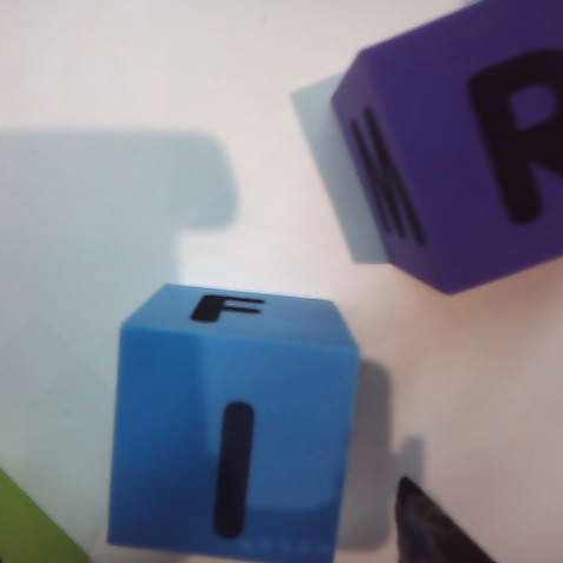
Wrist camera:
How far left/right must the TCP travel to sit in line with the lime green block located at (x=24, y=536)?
About 5.5 cm to the left.

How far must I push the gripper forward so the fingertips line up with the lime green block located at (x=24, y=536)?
3.8 cm in the pointing direction.

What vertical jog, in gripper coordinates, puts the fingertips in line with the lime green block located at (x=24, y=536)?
You'd move 6.5 cm down.

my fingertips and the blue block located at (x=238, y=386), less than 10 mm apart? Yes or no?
No

